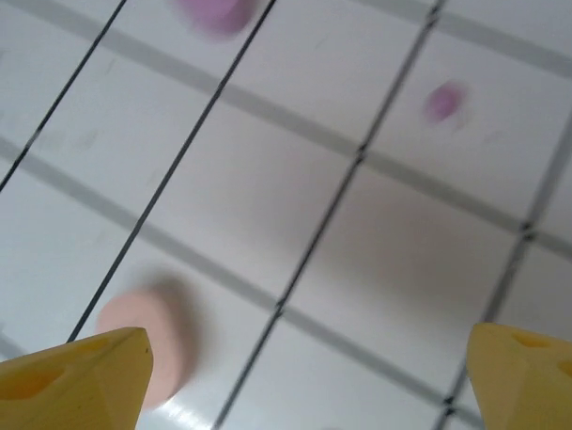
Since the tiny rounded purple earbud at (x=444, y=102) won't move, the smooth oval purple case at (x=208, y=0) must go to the right in the image to meet it.
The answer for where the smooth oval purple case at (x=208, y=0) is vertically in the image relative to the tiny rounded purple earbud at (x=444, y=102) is up.
